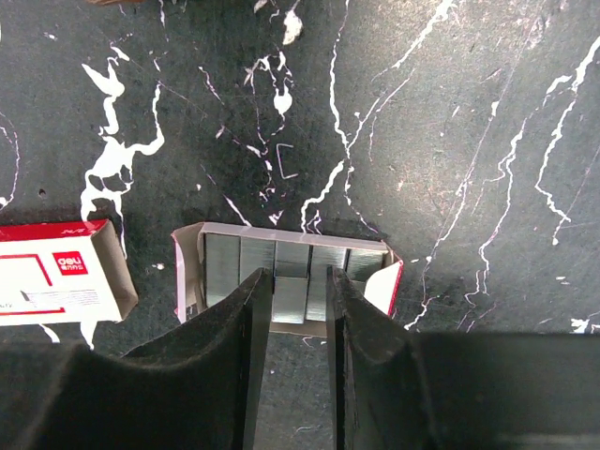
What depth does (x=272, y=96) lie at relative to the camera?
0.132 meters

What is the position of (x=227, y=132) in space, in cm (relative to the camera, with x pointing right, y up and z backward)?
(-2.4, 3.1, -13.8)

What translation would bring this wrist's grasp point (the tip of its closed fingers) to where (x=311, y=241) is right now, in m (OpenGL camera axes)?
(0.006, 0.013, -0.001)

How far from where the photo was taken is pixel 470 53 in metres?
0.123

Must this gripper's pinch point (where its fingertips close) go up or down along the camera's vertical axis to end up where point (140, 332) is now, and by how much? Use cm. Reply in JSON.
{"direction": "down", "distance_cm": 2.8}

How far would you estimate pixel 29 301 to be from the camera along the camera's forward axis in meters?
0.155

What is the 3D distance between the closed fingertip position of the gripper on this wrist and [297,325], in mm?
25

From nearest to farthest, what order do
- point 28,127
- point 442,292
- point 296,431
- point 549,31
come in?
point 549,31, point 28,127, point 442,292, point 296,431

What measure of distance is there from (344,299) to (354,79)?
69 mm

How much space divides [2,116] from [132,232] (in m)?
0.056

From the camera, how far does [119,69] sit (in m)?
0.131

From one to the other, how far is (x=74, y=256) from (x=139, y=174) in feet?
0.119

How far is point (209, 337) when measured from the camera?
0.084 meters

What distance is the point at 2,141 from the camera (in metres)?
0.144

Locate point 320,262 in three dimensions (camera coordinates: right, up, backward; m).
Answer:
(0.008, -0.014, -0.152)

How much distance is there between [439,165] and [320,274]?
0.058 m

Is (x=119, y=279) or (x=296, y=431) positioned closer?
(x=119, y=279)

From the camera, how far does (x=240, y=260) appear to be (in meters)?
0.154

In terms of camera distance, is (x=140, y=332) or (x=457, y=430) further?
(x=140, y=332)

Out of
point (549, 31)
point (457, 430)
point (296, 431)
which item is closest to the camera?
point (457, 430)

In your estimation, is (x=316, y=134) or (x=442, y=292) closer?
(x=316, y=134)

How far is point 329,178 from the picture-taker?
5.64 inches

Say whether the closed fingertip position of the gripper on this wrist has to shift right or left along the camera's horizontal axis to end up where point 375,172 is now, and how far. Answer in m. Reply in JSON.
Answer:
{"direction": "right", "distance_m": 0.028}

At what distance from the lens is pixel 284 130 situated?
13.7cm

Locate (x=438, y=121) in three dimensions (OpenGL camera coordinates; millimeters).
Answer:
(46, 34, -132)

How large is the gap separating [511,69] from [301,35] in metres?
0.066

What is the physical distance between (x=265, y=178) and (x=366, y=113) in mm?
41
